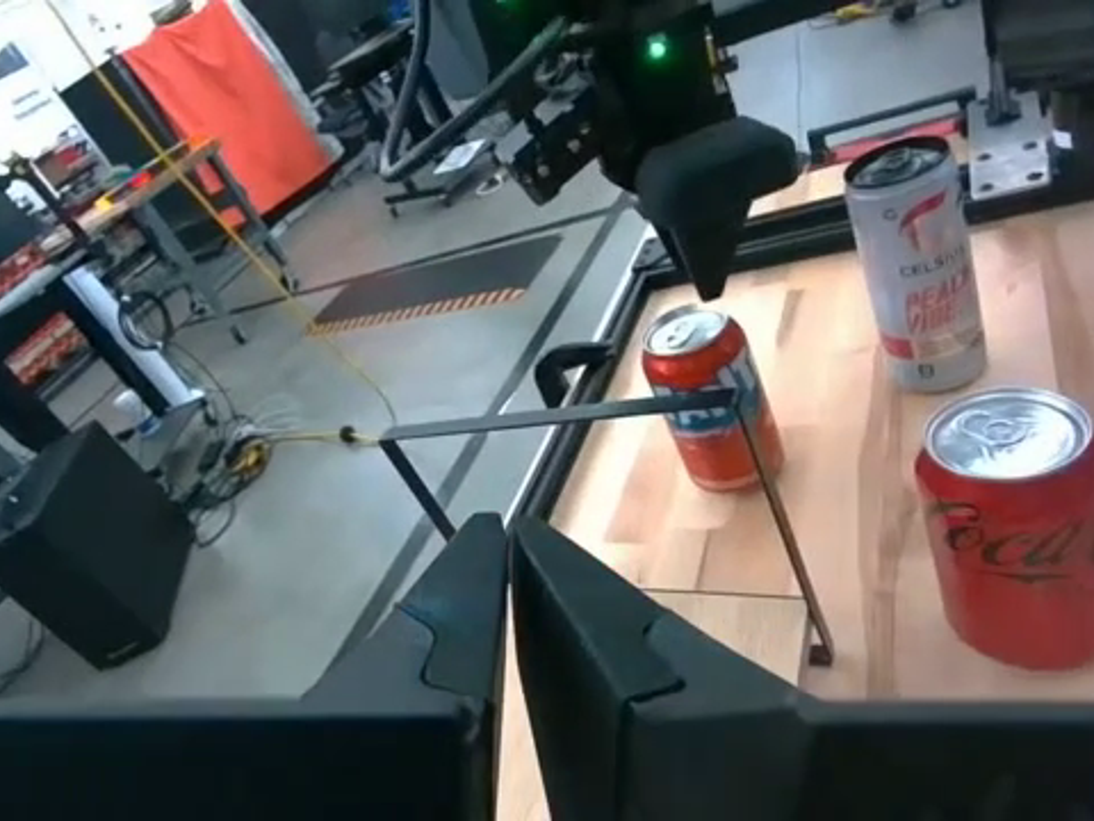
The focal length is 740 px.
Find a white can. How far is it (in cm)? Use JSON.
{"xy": [901, 192], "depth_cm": 41.2}
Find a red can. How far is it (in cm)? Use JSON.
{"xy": [1013, 466], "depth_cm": 27.9}
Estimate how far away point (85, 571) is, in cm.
216.0
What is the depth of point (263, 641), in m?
2.096
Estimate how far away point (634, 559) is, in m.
0.502
